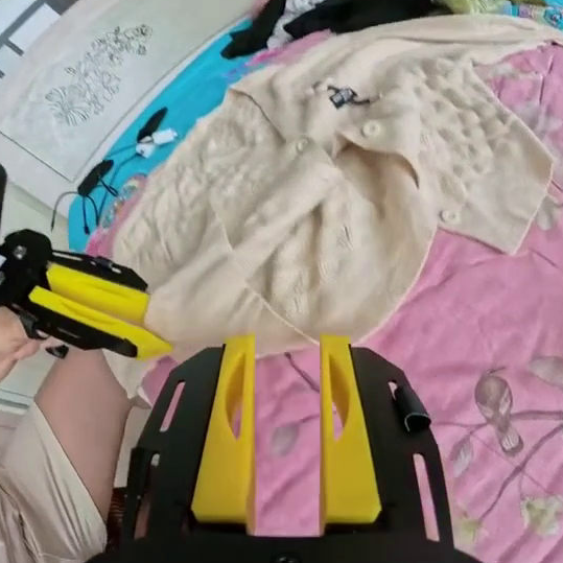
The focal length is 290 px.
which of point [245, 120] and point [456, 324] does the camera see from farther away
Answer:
That would be point [245, 120].
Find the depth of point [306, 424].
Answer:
It's roughly 196 mm from the lens.
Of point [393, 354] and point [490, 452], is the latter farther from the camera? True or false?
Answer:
False
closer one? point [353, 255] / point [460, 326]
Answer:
The nearer one is point [460, 326].
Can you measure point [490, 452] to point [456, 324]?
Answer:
It comes to 89 mm.
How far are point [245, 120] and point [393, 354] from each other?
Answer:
I'd say 411 mm.
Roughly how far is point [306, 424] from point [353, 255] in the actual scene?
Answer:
Looks like 137 mm.
